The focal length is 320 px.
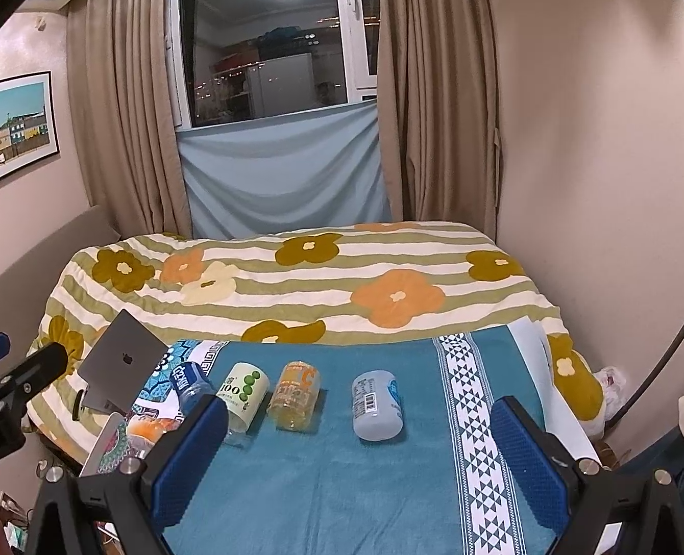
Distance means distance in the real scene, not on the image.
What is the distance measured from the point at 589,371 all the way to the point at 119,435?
3.093 ft

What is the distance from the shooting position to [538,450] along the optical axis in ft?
0.228

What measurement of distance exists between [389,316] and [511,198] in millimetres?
878

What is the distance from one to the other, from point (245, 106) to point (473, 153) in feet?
3.921

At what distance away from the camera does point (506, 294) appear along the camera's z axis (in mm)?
847

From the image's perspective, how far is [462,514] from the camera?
25.6 centimetres

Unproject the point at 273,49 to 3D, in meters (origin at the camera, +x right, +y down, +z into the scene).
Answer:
(-0.371, -1.211, 1.303)

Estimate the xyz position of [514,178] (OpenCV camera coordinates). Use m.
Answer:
(0.758, -0.463, 1.205)

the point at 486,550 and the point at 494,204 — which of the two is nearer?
the point at 486,550

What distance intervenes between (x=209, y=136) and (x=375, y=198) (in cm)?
97.9

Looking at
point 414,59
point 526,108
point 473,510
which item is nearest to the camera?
point 473,510

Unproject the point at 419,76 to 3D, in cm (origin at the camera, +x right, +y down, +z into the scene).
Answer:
(33.5, -93.2, 119.3)

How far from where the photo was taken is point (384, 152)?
1.432m

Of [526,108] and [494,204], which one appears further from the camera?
[494,204]

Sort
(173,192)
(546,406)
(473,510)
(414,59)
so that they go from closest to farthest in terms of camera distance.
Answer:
(473,510), (546,406), (414,59), (173,192)

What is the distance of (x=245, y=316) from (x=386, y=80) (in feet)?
3.817

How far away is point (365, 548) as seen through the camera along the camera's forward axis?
240 mm

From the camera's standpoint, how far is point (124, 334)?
754 millimetres

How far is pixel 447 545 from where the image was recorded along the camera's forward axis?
0.227m

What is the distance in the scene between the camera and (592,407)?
0.467 meters

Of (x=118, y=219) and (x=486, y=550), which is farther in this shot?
(x=118, y=219)

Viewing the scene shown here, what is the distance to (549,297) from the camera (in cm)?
101.1

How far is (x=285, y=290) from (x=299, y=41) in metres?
1.306
